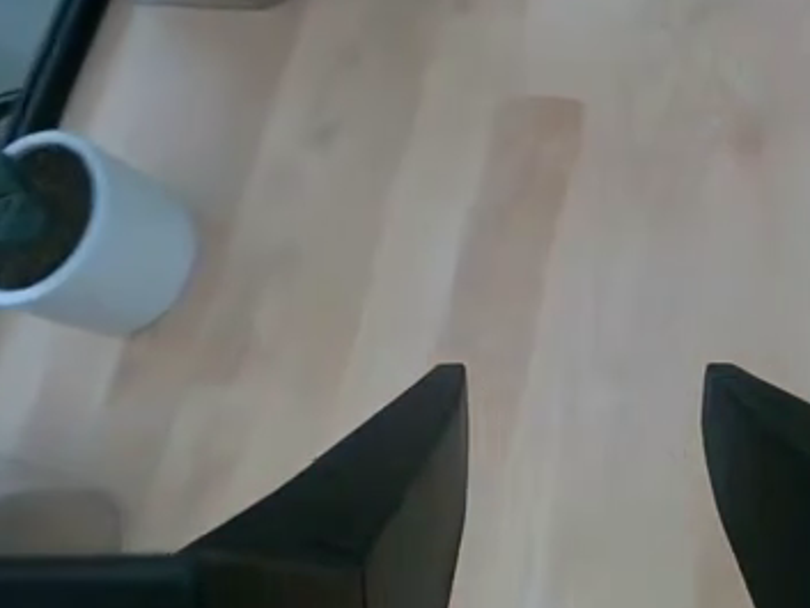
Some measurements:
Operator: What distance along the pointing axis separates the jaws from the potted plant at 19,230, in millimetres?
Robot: 242 millimetres.
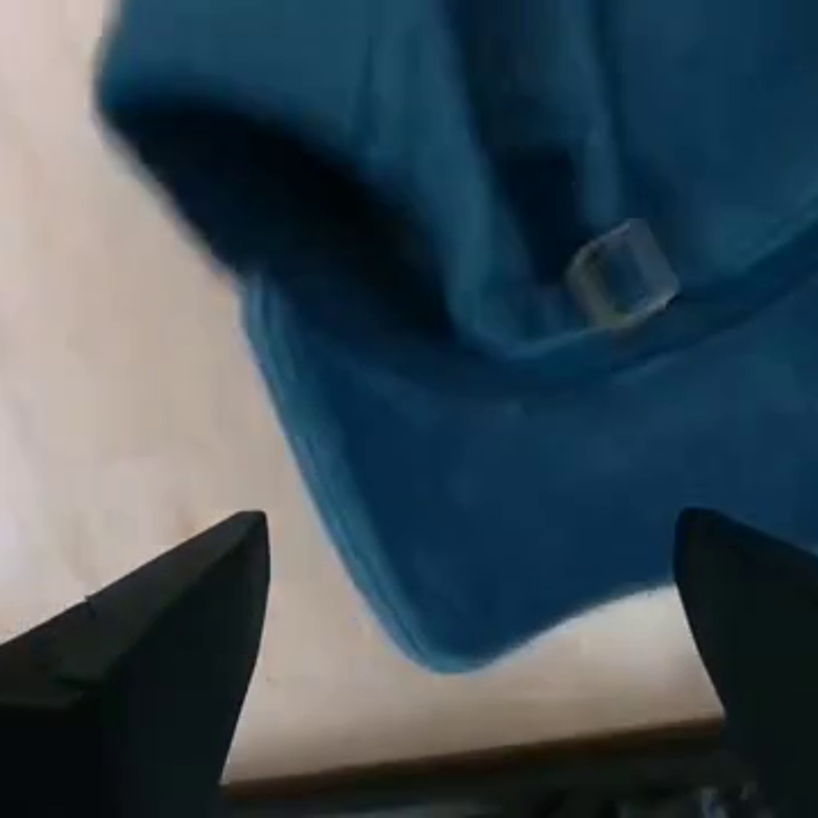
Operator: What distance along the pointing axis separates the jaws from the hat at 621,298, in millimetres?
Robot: 84 millimetres.
